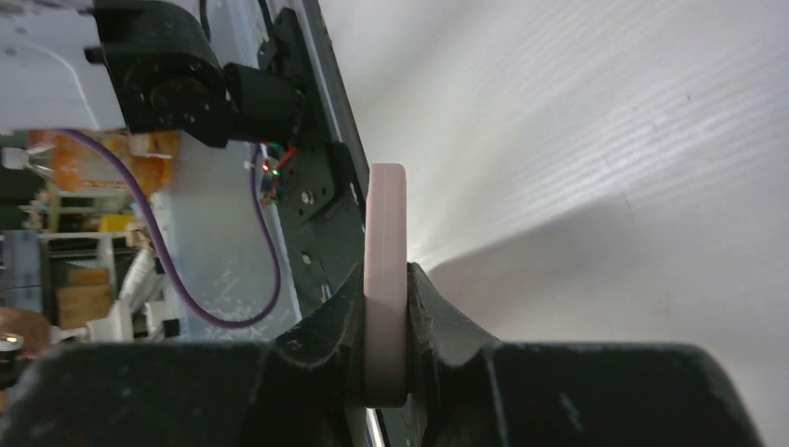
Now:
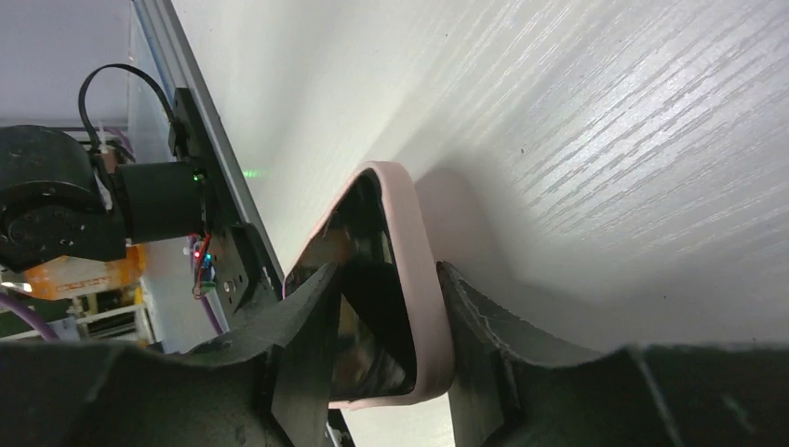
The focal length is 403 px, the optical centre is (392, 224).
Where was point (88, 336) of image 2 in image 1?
[47, 253]
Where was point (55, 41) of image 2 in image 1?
out of view
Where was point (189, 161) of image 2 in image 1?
[289, 76]
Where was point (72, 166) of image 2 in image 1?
[207, 51]
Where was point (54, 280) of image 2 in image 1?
[81, 173]
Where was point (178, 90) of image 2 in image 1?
[285, 10]
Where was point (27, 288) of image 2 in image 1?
[53, 175]
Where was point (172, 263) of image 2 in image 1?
[212, 180]
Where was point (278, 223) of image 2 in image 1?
[384, 145]
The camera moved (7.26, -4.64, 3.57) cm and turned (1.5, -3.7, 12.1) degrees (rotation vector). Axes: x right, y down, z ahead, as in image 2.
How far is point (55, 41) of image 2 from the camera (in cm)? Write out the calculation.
Same point in image 1: out of view, so can't triangulate
Depth ≈ 47.5 cm
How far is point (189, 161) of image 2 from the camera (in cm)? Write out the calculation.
Same point in image 1: (289, 76)
Lens distortion: small
With the camera's turn undone = (289, 76) rotated by (-1.5, 3.7, -12.1) degrees = (290, 112)
Parallax in x = 290 − 189 = 101 px
Pixels from centre = 290 − 392 = -102 px
Depth = (focal length × move right − pixels from centre × move ahead) / parallax = (403 × 7.26 − (-102) × 3.57) / 101 = (2925.78 − (-364.14)) / 101 = 3289.92 / 101 = 32.6 cm
